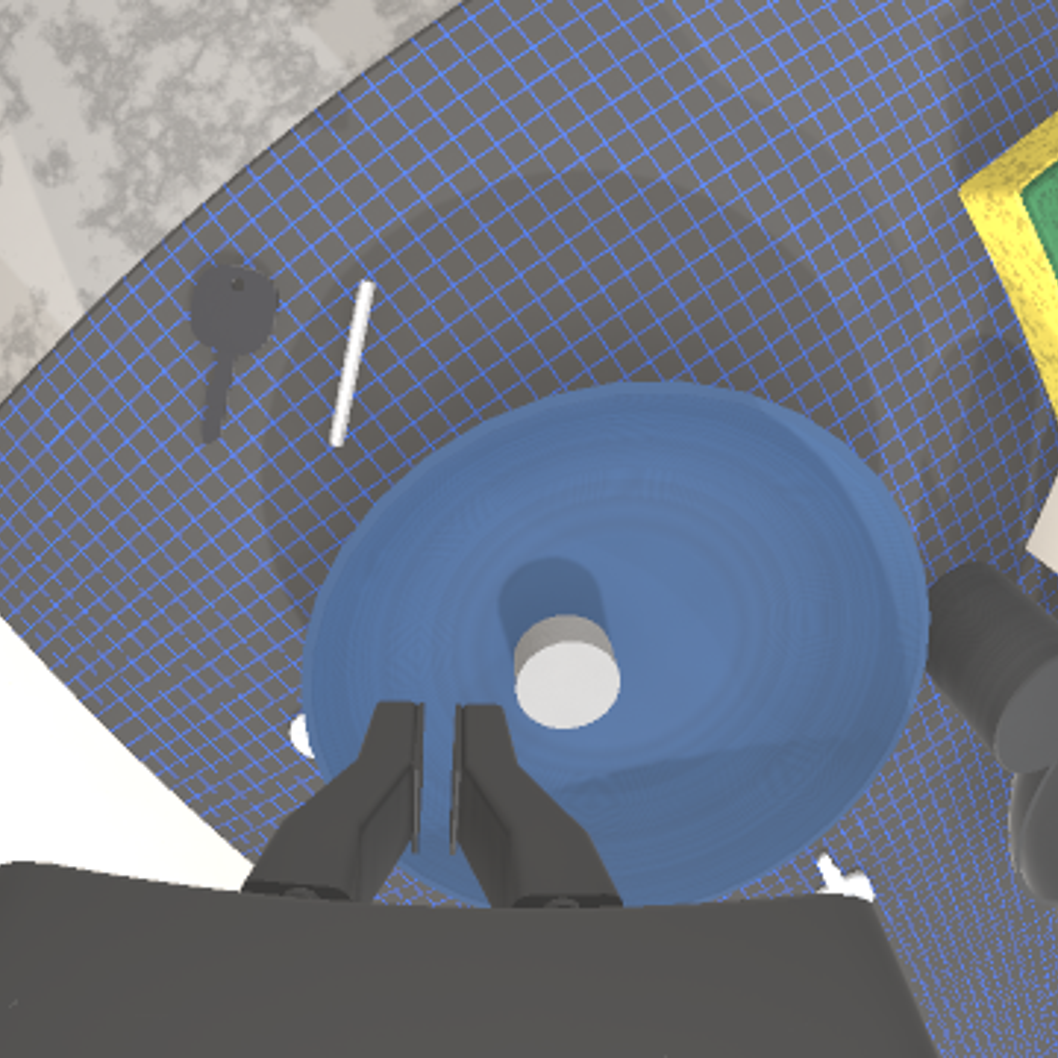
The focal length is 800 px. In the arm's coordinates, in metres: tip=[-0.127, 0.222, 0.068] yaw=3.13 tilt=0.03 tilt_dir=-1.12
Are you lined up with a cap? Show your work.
Cap: pixel (565, 671)
Spot straight below the gripper: (449, 554)
Error right in the image: about 0.036 m
Error up in the image: about -0.034 m
Image right, in the arm's axes = (cos(yaw), sin(yaw)) = (cos(3.13), sin(3.13)) = (-1.000, 0.012)
Image up, in the arm's axes = (-sin(yaw), cos(yaw)) = (-0.012, -1.000)
Move = error right * image right + error up * image up = 0.036 * (-1.000, 0.012) + (-0.034) * (-0.012, -1.000) = (-0.036, 0.034) m
Target = tip + move = (-0.127, 0.222) + (-0.036, 0.034) = (-0.163, 0.256) m
Distance to move = sqrt((-0.036)^2 + 0.034^2) = 0.050 m
Lined up (within 0.02 m)? 0.050 >= 0.02, so no
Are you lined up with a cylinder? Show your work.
Cylinder: pixel (1009, 668)
Spot straight below the gripper: (449, 554)
Error right in the image: about 0.170 m
Error up in the image: about -0.011 m
Image right, in the arm's axes = (cos(yaw), sin(yaw)) = (cos(3.13), sin(3.13)) = (-1.000, 0.012)
Image up, in the arm's axes = (-sin(yaw), cos(yaw)) = (-0.012, -1.000)
Move = error right * image right + error up * image up = 0.170 * (-1.000, 0.012) + (-0.011) * (-0.012, -1.000) = (-0.170, 0.013) m
Target = tip + move = (-0.127, 0.222) + (-0.170, 0.013) = (-0.297, 0.235) m
Distance to move = sqrt((-0.170)^2 + 0.013^2) = 0.170 m
Lined up (within 0.02 m)? 0.170 >= 0.02, so no
